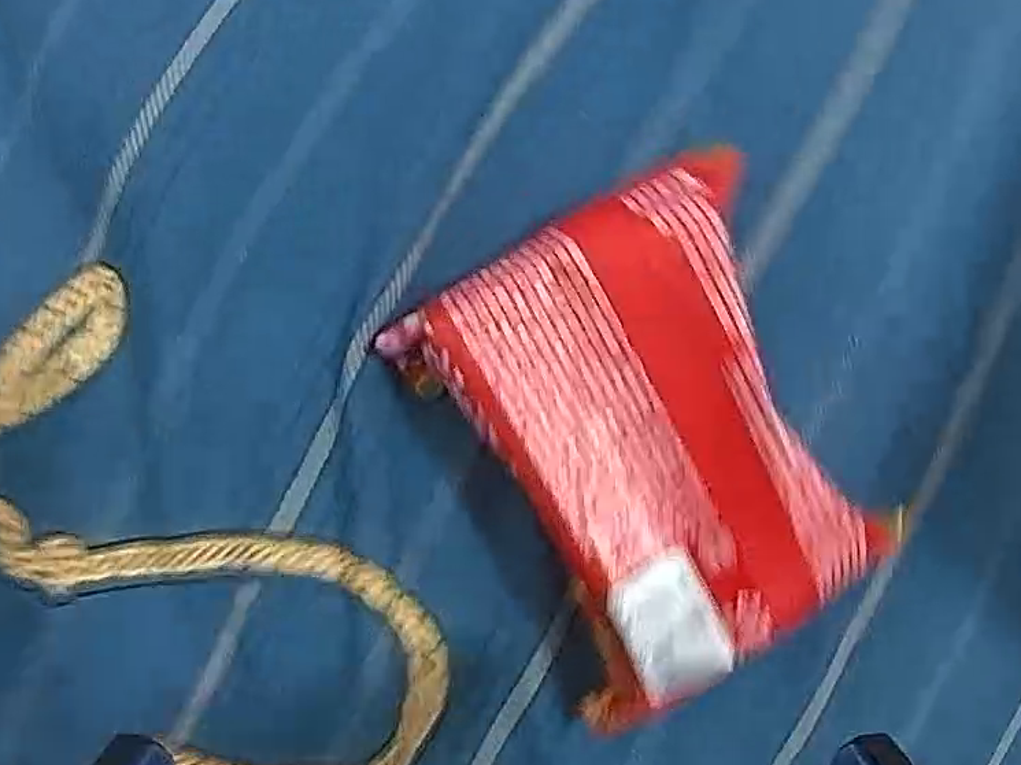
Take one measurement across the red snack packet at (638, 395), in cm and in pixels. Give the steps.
Real size ~ 8.9 cm
Edges: (544, 229), (775, 637)
Size in the image = sqrt((775 - 544)**2 + (637 - 229)**2) = 469 px
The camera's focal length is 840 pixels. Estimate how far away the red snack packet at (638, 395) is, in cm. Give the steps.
Distance = focal length * real size / size in the image = 840 * 8.9 / 469 = 15.9 cm
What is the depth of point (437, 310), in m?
0.151
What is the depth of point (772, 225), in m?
0.172
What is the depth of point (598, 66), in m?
0.164
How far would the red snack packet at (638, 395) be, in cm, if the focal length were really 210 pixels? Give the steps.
Distance = focal length * real size / size in the image = 210 * 8.9 / 469 = 4.0 cm
